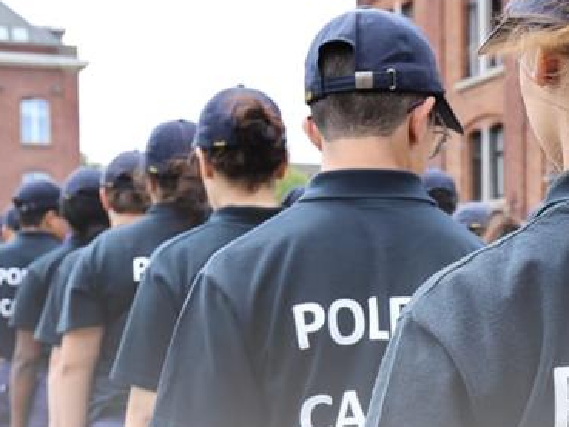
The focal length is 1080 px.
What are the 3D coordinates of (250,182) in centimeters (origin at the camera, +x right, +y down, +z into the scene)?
(-9, -8, 291)

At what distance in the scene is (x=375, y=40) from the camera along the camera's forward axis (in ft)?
7.30

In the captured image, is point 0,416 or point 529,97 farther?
point 0,416

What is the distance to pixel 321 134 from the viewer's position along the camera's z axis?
2316 mm

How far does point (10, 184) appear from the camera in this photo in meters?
45.3

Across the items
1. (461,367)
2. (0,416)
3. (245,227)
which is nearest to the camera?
(461,367)

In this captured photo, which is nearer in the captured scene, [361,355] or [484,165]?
[361,355]

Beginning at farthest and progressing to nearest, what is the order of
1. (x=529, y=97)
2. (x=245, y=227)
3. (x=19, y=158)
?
(x=19, y=158) > (x=245, y=227) > (x=529, y=97)

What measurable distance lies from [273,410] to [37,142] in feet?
147

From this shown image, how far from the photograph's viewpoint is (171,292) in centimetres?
282

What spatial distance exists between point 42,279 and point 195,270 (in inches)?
97.2

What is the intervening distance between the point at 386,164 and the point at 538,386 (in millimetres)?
1165

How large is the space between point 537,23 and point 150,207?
2.98 meters

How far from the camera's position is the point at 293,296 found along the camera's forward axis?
222cm

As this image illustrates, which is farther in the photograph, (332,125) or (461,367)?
(332,125)

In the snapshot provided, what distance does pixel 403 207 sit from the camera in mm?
2309

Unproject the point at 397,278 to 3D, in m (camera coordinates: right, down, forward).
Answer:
(0.23, 0.13, 2.24)

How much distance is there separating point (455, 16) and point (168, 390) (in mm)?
22782

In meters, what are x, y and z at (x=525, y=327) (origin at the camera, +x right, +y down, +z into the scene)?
(0.26, 0.13, 1.18)

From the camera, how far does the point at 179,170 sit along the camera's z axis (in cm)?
377

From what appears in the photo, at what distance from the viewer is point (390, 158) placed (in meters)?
2.30

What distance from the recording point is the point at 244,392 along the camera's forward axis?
7.17ft

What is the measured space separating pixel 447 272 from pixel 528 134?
21.3 meters
